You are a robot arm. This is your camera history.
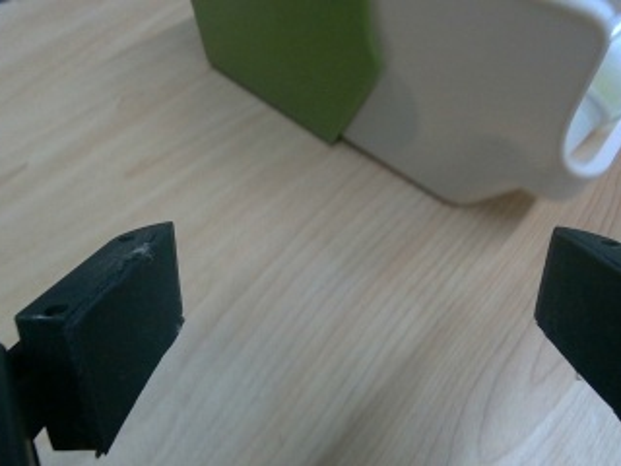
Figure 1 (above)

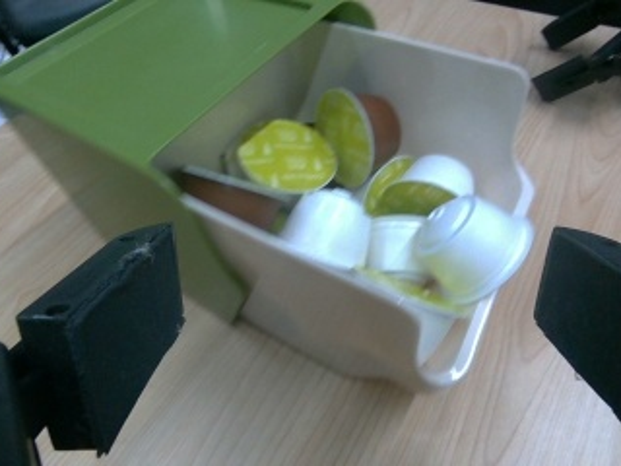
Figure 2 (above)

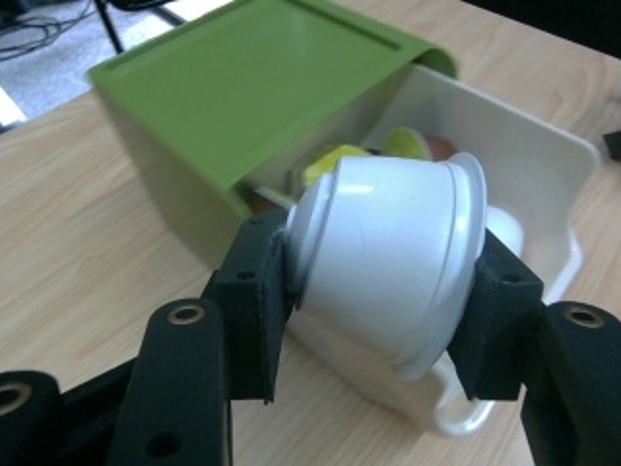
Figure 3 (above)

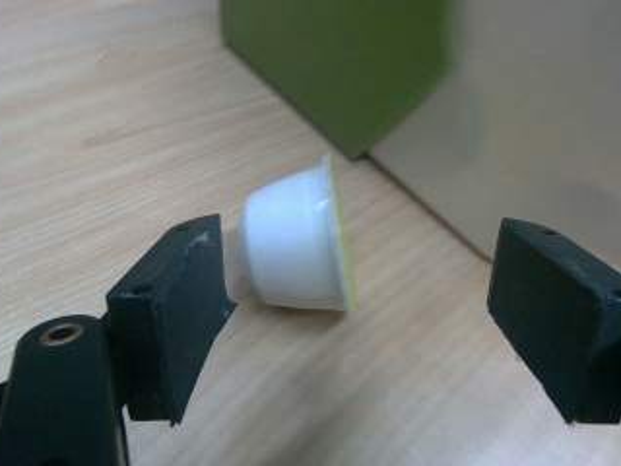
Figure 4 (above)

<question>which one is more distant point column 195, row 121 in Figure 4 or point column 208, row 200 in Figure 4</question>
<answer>point column 195, row 121 in Figure 4</answer>
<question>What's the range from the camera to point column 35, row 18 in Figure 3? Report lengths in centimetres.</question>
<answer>179.1 centimetres</answer>
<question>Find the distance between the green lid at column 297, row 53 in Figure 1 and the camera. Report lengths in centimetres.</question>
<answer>21.8 centimetres</answer>
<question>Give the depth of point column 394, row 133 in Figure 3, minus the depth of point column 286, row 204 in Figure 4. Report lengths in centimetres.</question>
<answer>10.8 centimetres</answer>
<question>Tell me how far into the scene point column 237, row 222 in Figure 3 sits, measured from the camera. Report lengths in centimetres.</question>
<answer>18.3 centimetres</answer>
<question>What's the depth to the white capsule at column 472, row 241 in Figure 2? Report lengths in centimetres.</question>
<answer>18.3 centimetres</answer>
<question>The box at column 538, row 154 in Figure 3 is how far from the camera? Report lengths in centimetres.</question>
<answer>21.3 centimetres</answer>
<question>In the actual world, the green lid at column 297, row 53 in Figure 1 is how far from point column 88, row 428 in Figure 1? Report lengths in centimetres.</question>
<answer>19.8 centimetres</answer>
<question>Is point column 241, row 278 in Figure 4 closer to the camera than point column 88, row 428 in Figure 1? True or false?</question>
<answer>false</answer>
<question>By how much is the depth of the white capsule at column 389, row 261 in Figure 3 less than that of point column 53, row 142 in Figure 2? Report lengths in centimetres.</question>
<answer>11.9 centimetres</answer>
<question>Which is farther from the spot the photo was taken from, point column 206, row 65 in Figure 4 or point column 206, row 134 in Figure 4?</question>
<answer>point column 206, row 65 in Figure 4</answer>
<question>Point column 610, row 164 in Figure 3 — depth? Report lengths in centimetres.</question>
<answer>33.5 centimetres</answer>
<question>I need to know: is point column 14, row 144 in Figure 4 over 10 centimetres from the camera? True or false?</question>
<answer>true</answer>
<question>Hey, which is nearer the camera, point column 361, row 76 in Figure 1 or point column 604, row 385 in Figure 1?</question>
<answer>point column 604, row 385 in Figure 1</answer>
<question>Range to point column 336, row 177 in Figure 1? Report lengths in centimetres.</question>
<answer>23.5 centimetres</answer>
